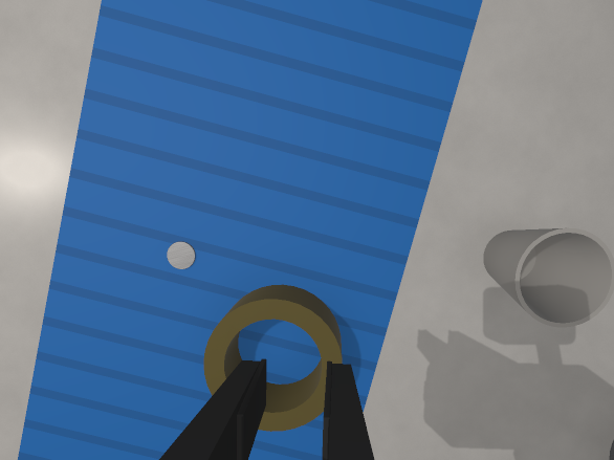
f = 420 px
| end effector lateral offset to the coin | 4.9 inches left. |
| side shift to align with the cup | 7.2 inches right. |
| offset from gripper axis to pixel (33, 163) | 9.7 inches left / 2.8 inches up. |
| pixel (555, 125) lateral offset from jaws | 7.6 inches right. |
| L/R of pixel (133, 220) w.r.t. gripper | Left. |
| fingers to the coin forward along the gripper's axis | 9.6 inches. |
